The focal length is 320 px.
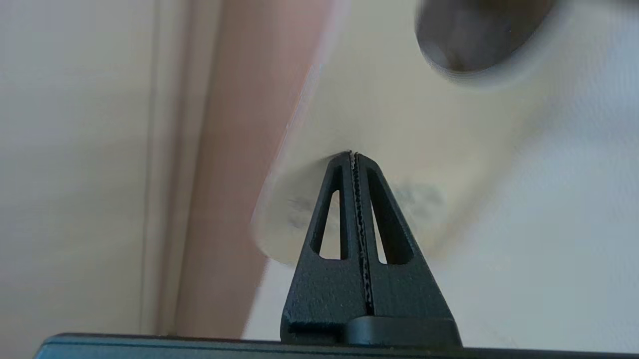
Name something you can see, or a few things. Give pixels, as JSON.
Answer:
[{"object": "white sign", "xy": [400, 124]}]

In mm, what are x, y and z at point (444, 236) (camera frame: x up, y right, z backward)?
(-33, 72, -187)

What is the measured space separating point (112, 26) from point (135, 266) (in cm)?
39.6

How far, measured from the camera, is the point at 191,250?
0.666 meters

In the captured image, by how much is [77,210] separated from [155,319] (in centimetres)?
34.4

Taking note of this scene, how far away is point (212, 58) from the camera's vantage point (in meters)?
0.464

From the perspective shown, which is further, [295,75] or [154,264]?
[154,264]

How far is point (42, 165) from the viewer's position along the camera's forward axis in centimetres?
38.1

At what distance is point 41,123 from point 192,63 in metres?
0.184

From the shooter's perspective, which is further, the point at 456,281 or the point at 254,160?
the point at 254,160

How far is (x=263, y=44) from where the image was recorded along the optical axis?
39.1 centimetres

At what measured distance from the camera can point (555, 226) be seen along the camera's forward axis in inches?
6.20

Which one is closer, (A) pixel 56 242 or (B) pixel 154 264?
(A) pixel 56 242

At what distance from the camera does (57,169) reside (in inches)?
15.47

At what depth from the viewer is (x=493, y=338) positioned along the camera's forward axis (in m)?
0.177

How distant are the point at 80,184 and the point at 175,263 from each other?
10.50 inches

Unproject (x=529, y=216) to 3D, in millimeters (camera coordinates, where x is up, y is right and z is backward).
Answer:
(-18, 106, -163)

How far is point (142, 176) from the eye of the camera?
0.477 metres
